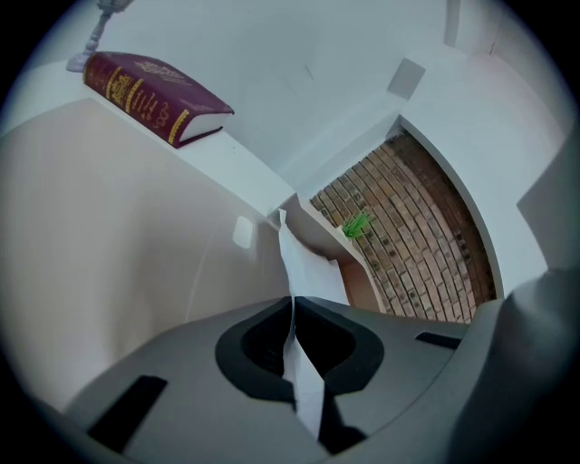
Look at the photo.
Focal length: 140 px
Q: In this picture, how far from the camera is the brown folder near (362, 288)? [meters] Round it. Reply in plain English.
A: The scene depth at the brown folder near (362, 288) is 0.21 m.
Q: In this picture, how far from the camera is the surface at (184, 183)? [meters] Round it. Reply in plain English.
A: The scene depth at the surface at (184, 183) is 0.10 m.
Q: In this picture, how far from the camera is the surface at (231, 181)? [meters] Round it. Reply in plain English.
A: The scene depth at the surface at (231, 181) is 0.16 m.
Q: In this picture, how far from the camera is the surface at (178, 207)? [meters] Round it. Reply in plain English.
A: The scene depth at the surface at (178, 207) is 0.09 m.
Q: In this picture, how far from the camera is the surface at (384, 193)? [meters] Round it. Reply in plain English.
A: The scene depth at the surface at (384, 193) is 0.68 m.
